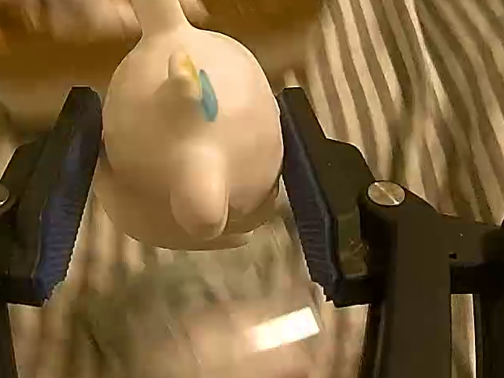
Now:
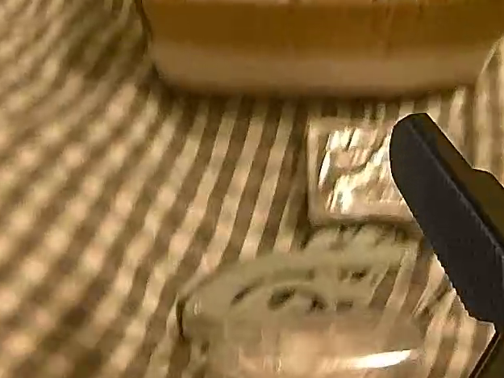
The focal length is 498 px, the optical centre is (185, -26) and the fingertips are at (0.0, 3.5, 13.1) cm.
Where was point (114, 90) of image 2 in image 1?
out of view
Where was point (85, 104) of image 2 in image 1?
out of view
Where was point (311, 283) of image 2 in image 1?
[201, 283]
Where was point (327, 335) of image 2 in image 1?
[231, 325]
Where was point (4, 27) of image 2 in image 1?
out of view
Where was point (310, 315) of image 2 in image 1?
[209, 311]
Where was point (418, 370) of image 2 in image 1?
[323, 332]
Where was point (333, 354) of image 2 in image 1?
[243, 340]
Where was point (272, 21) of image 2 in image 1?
[103, 47]
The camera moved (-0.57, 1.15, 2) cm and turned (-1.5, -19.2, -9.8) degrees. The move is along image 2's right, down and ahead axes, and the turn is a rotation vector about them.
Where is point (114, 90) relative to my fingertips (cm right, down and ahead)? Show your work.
Same point in image 1: out of view, so can't triangulate
Depth by eye ≈ 31.1 cm
Right of the camera ≈ -4.6 cm
Down from the camera ≈ 7.4 cm
From the fingertips = (right, down, depth) - fingertips = (-4.6, 7.4, 31.1) - (0.0, 3.5, 13.1) = (-4.6, 3.9, 18.0) cm
Between the fingers? no
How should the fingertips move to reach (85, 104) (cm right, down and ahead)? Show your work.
Same point in image 1: out of view, so can't triangulate
Depth by eye ≈ 29.2 cm
Right of the camera ≈ -6.1 cm
Down from the camera ≈ 7.9 cm
From the fingertips = (right, down, depth) - fingertips = (-6.1, 7.9, 29.2) - (0.0, 3.5, 13.1) = (-6.1, 4.4, 16.1) cm
Between the fingers? no
